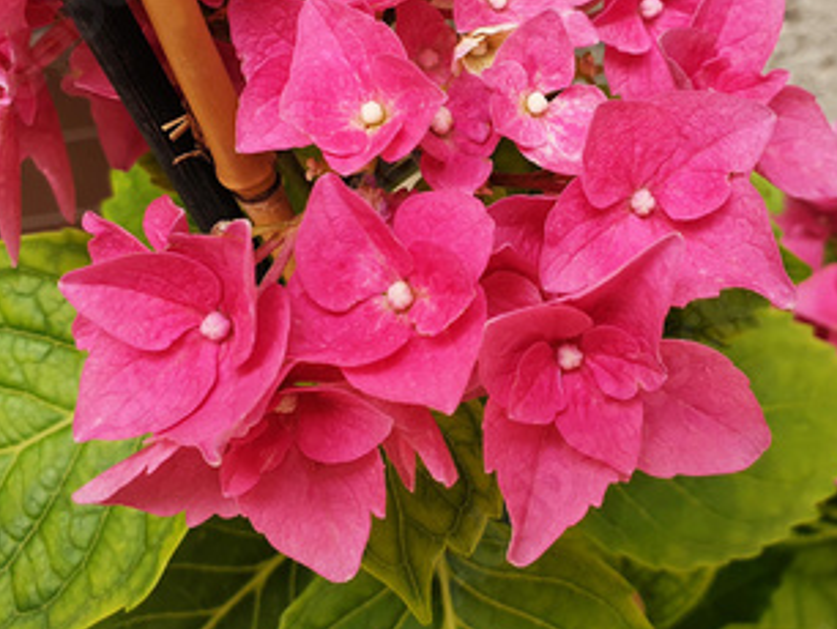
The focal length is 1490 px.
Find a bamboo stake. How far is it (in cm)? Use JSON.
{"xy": [170, 4], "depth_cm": 24.4}
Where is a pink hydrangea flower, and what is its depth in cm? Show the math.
Location: (605, 400)
Edge pixels: (488, 469), (709, 348)
Apparent size = √((709 - 488)² + (469 - 348)²) = 252 px
True size ≈ 4.4 cm
Distance = focal length · true size / apparent size = 1490 · 4.4 / 252 = 26.0 cm
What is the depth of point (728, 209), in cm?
26.1
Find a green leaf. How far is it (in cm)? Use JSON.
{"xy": [764, 488], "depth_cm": 37.3}
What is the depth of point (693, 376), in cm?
26.3
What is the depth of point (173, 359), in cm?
25.2
